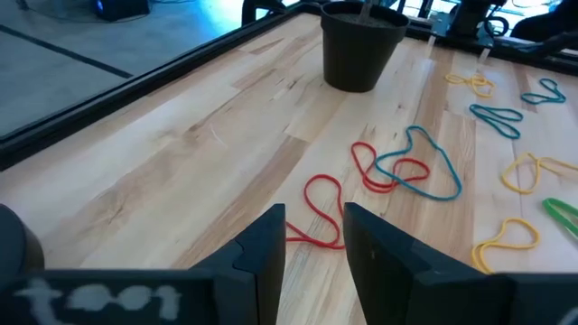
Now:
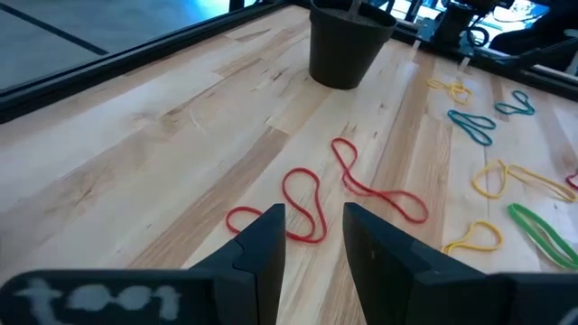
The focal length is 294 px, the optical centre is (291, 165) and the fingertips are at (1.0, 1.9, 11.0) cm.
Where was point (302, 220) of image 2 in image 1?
[326, 226]
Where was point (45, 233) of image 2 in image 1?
[85, 250]
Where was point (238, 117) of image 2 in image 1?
[257, 128]
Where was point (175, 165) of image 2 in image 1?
[199, 179]
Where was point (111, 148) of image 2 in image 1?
[139, 166]
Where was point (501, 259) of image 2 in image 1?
[538, 257]
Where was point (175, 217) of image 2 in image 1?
[202, 230]
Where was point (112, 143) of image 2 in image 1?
[140, 161]
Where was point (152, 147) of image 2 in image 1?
[177, 163]
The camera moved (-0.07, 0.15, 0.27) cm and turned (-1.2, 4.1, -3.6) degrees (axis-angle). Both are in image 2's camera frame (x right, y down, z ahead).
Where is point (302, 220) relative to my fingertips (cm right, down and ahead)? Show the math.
Same point in image 1: (326, 226)
Lens distortion: small
Corrected for the turn = (326, 226) rotated by (1.2, -4.1, 3.6) degrees = (301, 221)
Disparity in x = 301 − 302 = -1 px, too small to triangulate
Depth ≈ 25.2 cm
Right of the camera = (x − centre x) × depth / focal length = (302 − 291) × 25.2 / 294 = 0.9 cm
Down from the camera = (y − centre y) × depth / focal length = (220 − 165) × 25.2 / 294 = 4.7 cm
Offset = (right, down, depth) − fingertips = (0.9, 4.7, 25.2) − (1.0, 1.9, 11.0) = (-0.1, 2.8, 14.2) cm
Would the fingertips close on that exact spot? no
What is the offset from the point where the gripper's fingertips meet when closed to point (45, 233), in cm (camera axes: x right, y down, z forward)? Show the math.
Same point in image 1: (85, 250)
Lens distortion: small
Corrected for the turn = (85, 250) rotated by (1.2, -4.1, 3.6) degrees = (48, 234)
Disparity in x = 48 − 45 = 3 px, too small to triangulate
Depth ≈ 20.3 cm
Right of the camera ≈ -17.2 cm
Down from the camera ≈ 4.8 cm
Offset = (right, down, depth) − fingertips = (-17.2, 4.8, 20.3) − (1.0, 1.9, 11.0) = (-18.2, 2.9, 9.3) cm
Would the fingertips close on that exact spot? no
